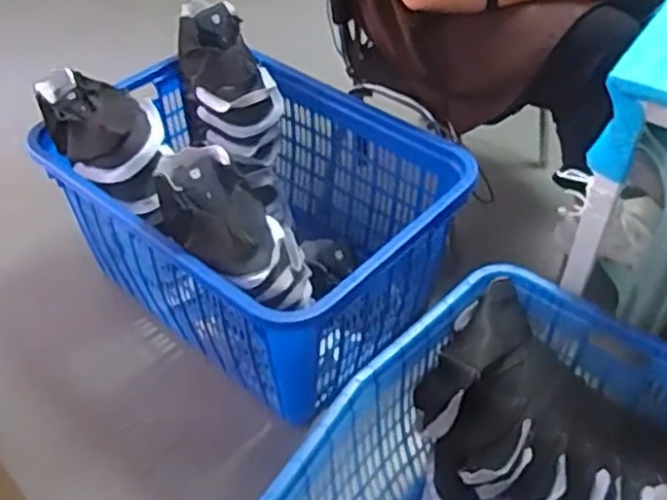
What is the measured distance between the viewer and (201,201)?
49.32 inches

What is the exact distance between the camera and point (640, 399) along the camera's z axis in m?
1.18

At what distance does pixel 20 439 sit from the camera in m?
1.56

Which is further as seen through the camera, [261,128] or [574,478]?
[261,128]

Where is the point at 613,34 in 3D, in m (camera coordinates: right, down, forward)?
(0.527, -0.405, 1.329)

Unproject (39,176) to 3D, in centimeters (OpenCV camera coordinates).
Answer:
(-82.7, -20.7, 198.9)

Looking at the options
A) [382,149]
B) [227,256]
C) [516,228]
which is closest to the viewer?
[227,256]

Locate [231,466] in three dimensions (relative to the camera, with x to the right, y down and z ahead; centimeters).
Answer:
(-20.1, 42.7, 139.3)

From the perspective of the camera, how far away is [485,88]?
1.48 m

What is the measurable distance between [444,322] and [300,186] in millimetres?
729

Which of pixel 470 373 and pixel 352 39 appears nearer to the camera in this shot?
pixel 470 373

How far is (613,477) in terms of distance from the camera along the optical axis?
3.502ft

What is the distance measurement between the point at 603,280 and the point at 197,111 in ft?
3.33

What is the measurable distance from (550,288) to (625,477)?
0.32 meters

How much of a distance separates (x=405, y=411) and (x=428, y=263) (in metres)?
0.36

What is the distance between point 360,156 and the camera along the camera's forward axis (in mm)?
1656

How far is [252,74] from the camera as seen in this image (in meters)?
1.59

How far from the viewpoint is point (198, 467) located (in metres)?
1.41

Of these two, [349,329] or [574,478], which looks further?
[349,329]

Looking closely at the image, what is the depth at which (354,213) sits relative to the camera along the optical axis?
173.9 cm

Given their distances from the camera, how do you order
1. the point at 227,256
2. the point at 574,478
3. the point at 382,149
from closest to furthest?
1. the point at 574,478
2. the point at 227,256
3. the point at 382,149

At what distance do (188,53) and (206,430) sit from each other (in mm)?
841

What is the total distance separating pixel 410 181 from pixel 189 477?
779 mm
